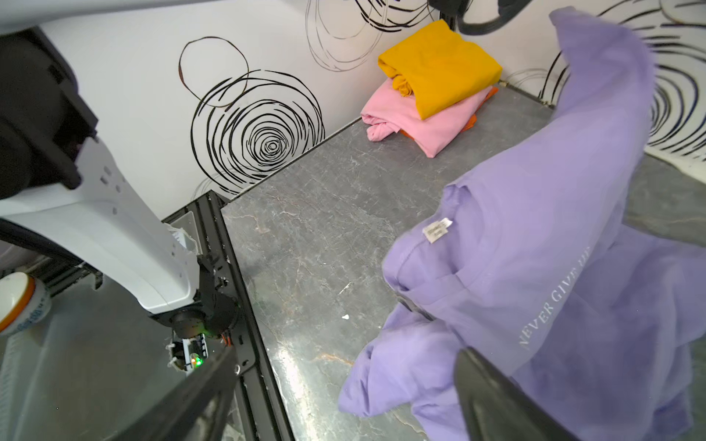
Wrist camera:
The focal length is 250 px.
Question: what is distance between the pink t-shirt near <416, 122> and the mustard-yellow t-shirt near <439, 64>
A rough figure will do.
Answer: About 11 cm

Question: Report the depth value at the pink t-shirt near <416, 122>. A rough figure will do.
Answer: About 50 cm

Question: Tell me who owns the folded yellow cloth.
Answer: I can't tell who owns it.

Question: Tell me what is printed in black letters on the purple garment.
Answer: The lettering on the purple garment is white, not black, and it reads "NEVER GIVE UP".

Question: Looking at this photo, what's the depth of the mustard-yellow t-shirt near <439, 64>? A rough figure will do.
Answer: About 48 cm

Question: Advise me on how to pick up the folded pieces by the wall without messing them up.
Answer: Support the stack from underneath and lift it level so the folds stay in place.

